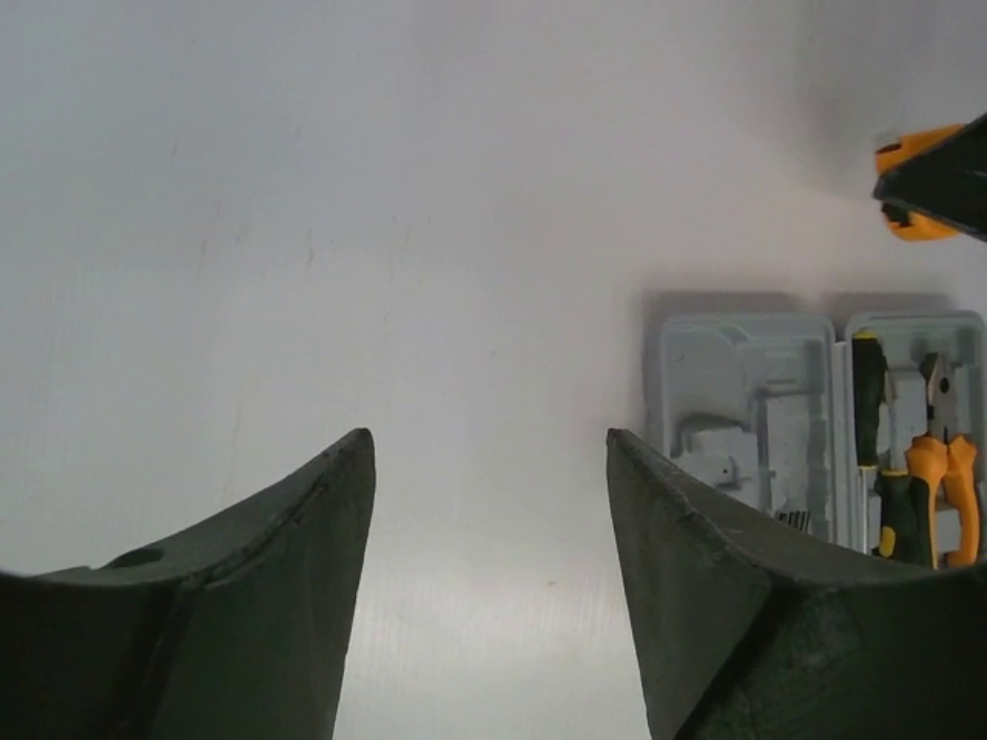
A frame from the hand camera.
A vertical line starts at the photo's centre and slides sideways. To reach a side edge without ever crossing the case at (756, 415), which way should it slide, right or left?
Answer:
Left
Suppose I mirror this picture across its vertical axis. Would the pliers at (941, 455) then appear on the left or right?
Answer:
Left
